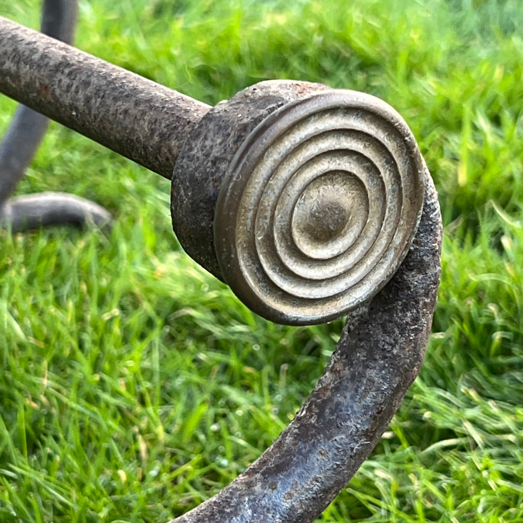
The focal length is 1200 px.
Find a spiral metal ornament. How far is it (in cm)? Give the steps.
Position in the image: (319, 206)
Edges: (258, 313), (380, 101)
Size in pixels = √((380 - 258)² + (313 - 101)²) = 245 px
Real size ≈ 4.5 cm
Depth = focal length · real size / size in pixels = 1200 · 4.5 / 245 = 22.0 cm
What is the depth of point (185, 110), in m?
0.241
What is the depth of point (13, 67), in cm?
27.8
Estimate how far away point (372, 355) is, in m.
0.262
